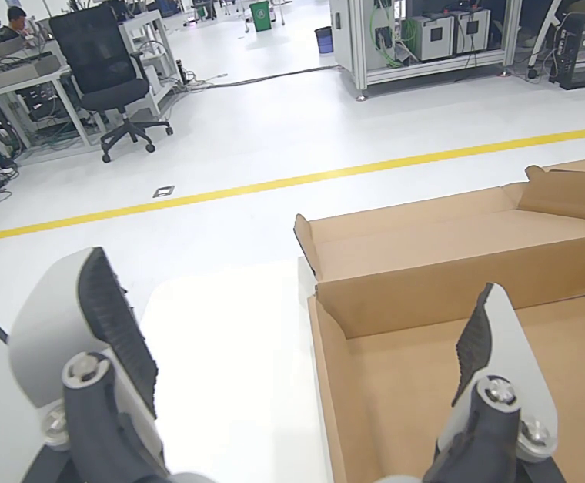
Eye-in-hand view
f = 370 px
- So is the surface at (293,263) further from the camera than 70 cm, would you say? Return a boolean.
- False
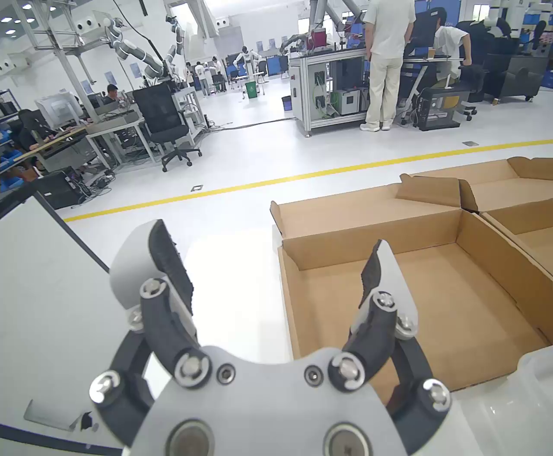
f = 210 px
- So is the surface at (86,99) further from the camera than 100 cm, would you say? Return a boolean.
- True
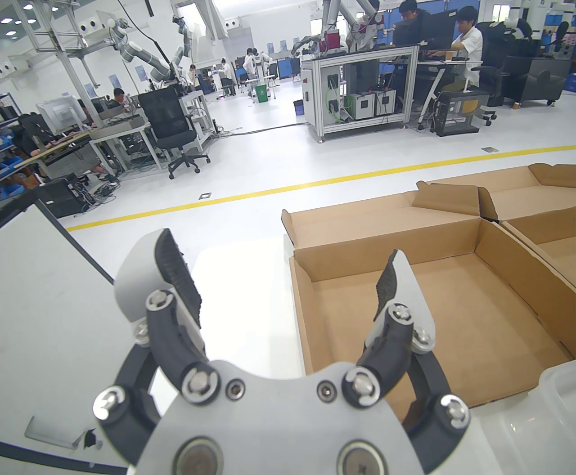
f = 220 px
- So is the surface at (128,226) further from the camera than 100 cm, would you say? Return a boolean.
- True
